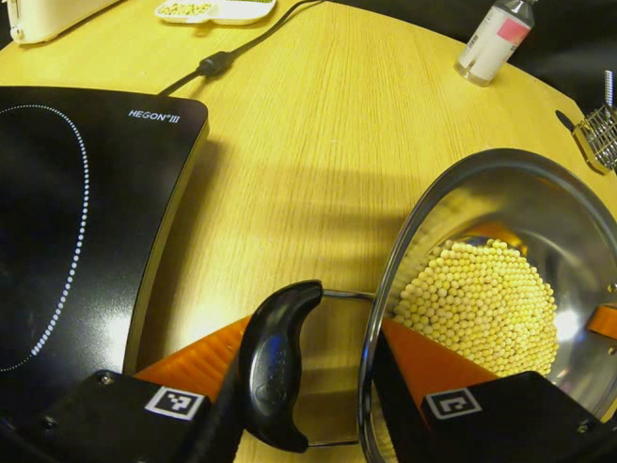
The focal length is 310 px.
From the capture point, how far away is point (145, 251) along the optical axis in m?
0.115

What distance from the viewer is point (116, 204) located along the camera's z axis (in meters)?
0.118

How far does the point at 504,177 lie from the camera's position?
0.151 metres

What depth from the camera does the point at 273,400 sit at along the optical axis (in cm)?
8.4

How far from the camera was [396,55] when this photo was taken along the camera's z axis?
30.9 cm

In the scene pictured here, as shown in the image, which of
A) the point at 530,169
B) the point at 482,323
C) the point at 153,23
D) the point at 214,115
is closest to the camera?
the point at 530,169

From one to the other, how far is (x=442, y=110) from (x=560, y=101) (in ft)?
1.362

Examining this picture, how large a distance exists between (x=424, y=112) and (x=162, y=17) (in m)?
0.348

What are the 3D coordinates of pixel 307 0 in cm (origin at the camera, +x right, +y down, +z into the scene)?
(-0.5, -40.4, 33.7)

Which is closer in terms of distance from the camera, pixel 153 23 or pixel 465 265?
pixel 465 265

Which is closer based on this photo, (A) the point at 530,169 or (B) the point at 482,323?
(A) the point at 530,169

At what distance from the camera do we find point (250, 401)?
0.082 metres

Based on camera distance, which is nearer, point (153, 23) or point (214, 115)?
point (214, 115)

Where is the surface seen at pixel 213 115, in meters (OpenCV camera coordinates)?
(-0.075, -0.101, 0.211)

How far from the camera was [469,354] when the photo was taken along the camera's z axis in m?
0.164

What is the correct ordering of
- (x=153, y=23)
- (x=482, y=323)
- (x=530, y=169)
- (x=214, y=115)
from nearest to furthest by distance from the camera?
1. (x=530, y=169)
2. (x=482, y=323)
3. (x=214, y=115)
4. (x=153, y=23)

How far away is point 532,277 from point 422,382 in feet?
0.610

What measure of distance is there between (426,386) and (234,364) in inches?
2.58

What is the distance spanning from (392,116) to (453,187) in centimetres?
15.1

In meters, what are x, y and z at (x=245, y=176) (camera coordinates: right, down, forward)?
(-0.042, -0.041, 0.194)

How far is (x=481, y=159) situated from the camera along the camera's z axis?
0.135 m

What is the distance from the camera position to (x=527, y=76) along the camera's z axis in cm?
39.5

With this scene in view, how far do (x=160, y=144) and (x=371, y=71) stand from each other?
253mm
